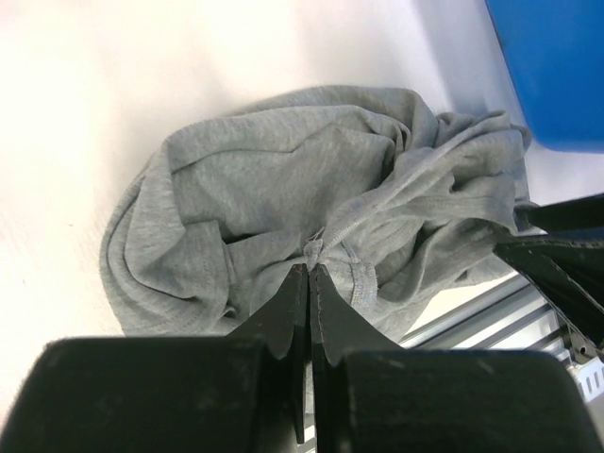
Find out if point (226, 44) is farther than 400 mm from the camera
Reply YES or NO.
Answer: NO.
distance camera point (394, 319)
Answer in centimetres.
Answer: Maybe 26.1 cm.
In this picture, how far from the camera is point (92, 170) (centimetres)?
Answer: Somewhere near 21.9 cm.
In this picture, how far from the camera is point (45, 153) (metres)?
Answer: I'd say 0.211 m.
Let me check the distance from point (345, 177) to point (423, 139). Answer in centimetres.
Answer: Close to 5.6 cm.
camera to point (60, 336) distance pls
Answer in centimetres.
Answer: 22.0 cm from the camera.
